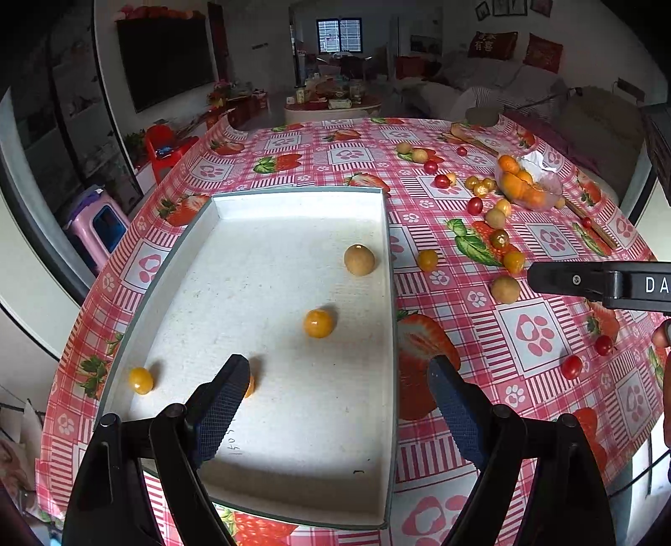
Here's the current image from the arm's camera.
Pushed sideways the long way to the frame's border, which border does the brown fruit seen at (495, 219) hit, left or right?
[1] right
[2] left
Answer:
[2]
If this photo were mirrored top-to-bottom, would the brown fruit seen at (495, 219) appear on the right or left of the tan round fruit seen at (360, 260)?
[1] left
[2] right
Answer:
[2]
